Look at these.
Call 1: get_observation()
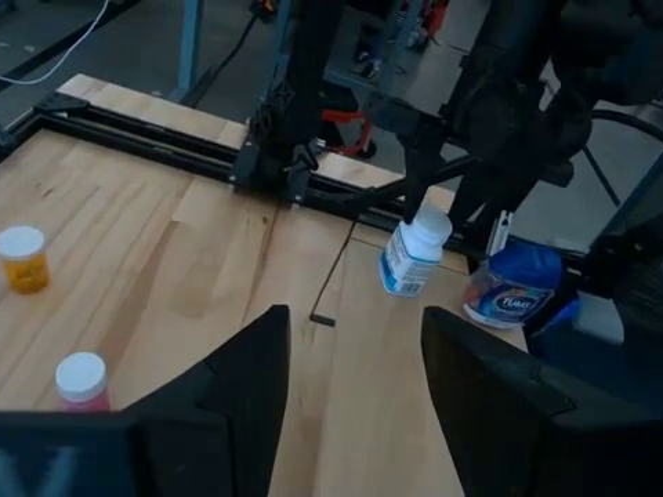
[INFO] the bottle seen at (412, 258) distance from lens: 414 mm
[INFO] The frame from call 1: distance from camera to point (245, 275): 607 mm
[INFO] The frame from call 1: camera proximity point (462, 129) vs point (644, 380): point (462, 129)
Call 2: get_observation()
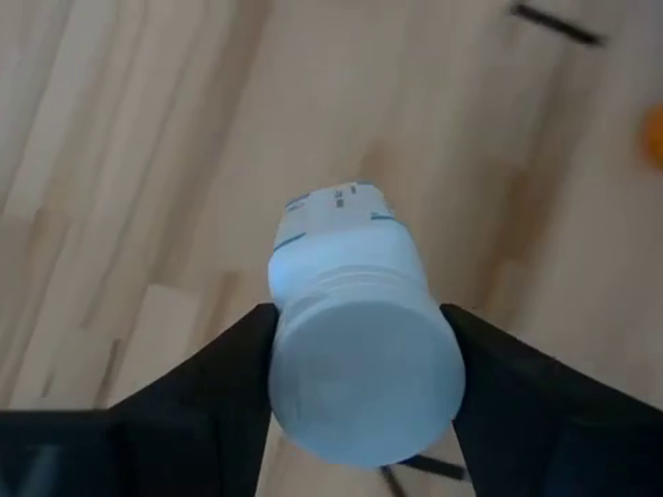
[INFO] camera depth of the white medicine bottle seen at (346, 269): 96 mm
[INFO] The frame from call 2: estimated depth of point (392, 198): 378 mm
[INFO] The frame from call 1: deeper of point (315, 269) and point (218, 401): point (315, 269)
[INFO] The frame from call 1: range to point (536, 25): 324 mm
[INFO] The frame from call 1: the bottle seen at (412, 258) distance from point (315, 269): 260 mm
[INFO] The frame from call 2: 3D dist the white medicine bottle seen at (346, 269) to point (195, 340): 288 mm
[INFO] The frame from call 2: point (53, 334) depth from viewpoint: 337 mm
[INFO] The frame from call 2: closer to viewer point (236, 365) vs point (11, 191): point (236, 365)
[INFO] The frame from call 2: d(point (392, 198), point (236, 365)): 318 mm
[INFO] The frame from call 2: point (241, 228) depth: 359 mm
